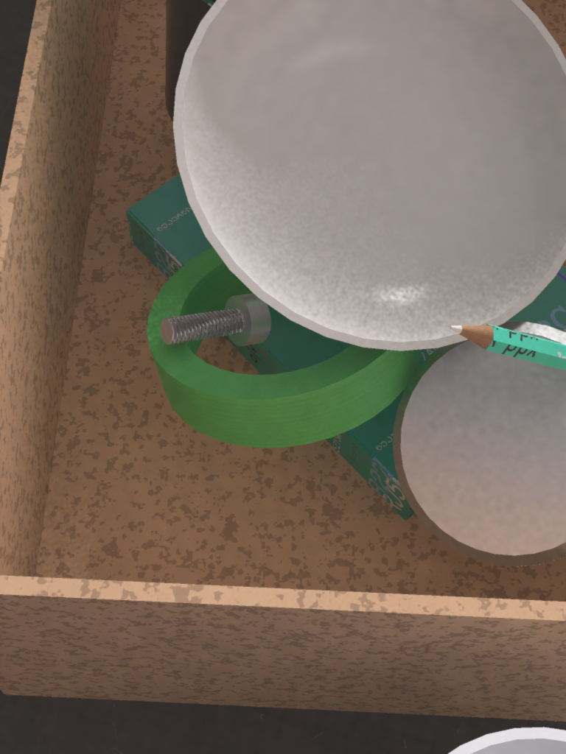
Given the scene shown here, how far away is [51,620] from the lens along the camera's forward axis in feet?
1.188

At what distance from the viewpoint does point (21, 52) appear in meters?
0.597

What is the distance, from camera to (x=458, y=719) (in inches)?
17.52

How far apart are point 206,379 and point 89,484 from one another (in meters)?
0.088

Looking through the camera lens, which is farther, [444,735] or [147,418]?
[147,418]

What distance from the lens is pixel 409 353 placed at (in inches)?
17.17

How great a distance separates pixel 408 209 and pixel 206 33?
0.320 ft

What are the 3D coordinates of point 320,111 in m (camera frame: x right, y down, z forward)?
(0.014, -0.098, 0.447)

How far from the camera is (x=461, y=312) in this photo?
0.428 metres

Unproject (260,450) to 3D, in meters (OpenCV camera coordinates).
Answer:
(-0.009, 0.030, 0.493)

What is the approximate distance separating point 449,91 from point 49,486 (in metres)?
0.219

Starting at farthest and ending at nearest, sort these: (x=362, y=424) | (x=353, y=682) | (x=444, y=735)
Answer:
(x=362, y=424)
(x=444, y=735)
(x=353, y=682)

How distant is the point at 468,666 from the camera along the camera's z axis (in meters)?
0.385

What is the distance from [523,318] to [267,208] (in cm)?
12.5

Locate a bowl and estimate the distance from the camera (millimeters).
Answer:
[378, 160], 449 millimeters

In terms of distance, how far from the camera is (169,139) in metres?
0.568

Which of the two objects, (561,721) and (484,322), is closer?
(484,322)

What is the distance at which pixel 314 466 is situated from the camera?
48.9cm
